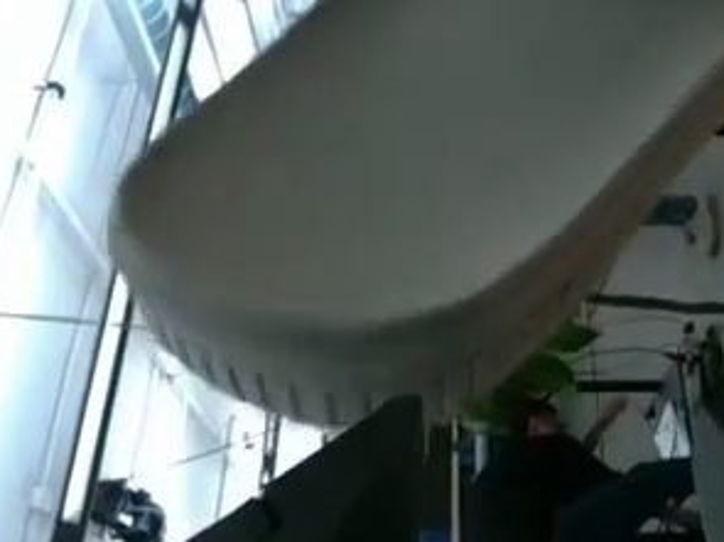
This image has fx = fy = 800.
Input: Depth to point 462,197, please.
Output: 15.4 centimeters.
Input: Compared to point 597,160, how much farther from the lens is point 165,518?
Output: 445.5 centimeters.
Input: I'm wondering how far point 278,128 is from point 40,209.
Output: 384.9 centimeters.
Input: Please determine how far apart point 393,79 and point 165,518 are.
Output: 477.5 centimeters.
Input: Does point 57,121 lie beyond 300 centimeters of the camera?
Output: Yep.
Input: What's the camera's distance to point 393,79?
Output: 18.1 centimeters.
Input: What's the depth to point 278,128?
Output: 17.6 centimeters.
